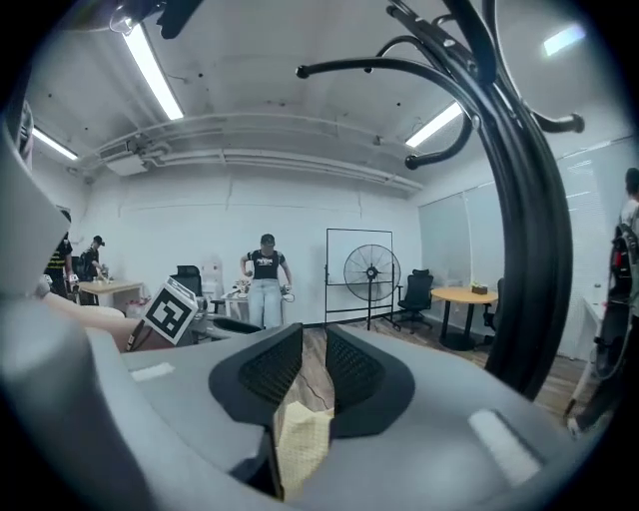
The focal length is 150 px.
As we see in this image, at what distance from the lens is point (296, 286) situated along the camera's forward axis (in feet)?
8.025

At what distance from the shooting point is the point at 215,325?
206mm

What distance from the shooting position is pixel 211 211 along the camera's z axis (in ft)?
7.058

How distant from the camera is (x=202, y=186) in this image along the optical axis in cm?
211.8

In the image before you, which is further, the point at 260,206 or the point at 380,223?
the point at 380,223

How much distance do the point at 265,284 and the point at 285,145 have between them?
8.196 feet

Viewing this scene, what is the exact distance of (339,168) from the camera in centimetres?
226.7

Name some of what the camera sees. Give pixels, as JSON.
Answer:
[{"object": "coat stand", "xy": [519, 251]}]

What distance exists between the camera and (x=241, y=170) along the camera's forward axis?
2312mm

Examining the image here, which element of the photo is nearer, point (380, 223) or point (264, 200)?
point (264, 200)

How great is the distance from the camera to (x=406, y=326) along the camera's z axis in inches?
89.23

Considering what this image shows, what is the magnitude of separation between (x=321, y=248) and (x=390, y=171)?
90.88 inches

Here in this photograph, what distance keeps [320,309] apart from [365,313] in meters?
0.934

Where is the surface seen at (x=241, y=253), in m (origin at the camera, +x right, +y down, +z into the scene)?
(-1.216, 0.029, 2.251)

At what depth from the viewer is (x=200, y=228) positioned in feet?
6.846

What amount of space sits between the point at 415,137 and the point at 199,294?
363.3cm

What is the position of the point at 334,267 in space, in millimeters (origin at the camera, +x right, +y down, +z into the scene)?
(270, 262, 2331)
